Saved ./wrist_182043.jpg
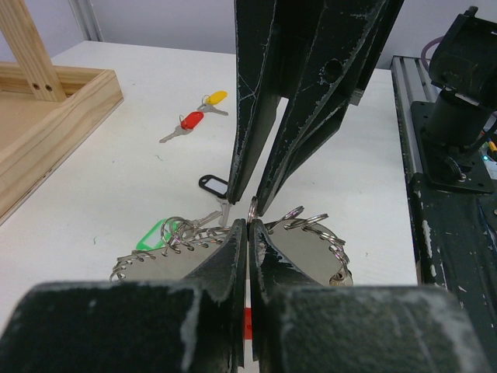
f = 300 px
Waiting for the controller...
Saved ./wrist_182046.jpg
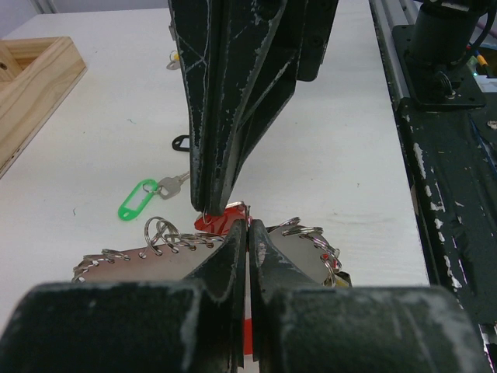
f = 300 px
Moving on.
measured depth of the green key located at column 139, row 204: 282 mm.
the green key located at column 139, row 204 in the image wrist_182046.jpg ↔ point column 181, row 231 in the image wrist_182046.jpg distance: 55 mm.
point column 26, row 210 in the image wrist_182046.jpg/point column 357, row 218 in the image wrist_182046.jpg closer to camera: Point column 357, row 218 in the image wrist_182046.jpg.
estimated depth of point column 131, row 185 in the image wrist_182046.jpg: 300 mm.
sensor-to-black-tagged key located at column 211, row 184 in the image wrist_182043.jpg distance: 352 mm.
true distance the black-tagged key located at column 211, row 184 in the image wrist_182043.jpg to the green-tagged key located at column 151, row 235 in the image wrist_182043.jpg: 89 mm.
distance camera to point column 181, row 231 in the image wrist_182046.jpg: 259 mm.
